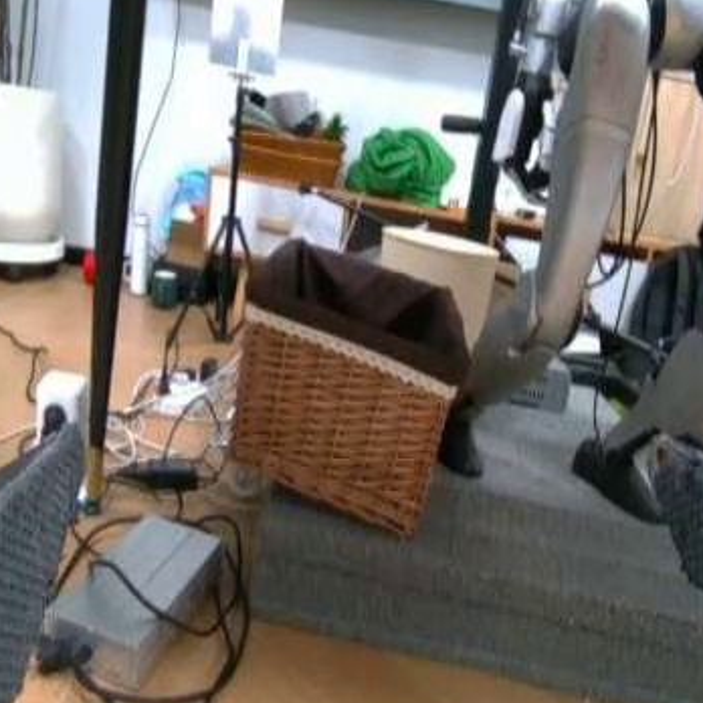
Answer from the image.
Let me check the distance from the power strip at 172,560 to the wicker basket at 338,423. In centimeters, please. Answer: 28.2 cm
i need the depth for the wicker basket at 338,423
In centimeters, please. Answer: About 93.6 cm from the camera.
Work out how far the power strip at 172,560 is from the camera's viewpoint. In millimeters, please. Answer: I'd estimate 944 mm.
